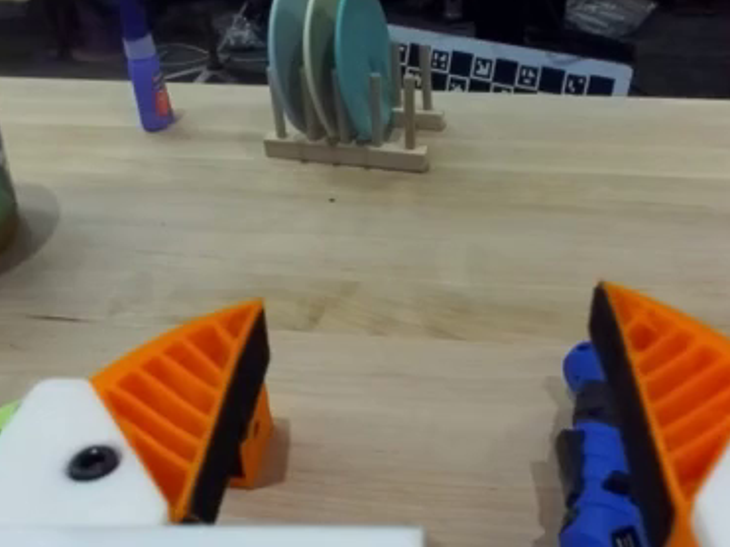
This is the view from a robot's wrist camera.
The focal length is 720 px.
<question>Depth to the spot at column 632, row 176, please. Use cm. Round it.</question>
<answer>I'd estimate 52 centimetres.</answer>
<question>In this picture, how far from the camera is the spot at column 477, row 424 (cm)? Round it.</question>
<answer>Somewhere near 35 centimetres.</answer>
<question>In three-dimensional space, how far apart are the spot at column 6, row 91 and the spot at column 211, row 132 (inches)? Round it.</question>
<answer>Best guess: 9 inches.</answer>
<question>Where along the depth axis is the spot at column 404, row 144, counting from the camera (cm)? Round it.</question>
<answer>Looks like 55 centimetres.</answer>
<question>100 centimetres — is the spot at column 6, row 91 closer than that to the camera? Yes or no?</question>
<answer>yes</answer>
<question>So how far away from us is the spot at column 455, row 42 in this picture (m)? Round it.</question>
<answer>That's 1.53 metres.</answer>
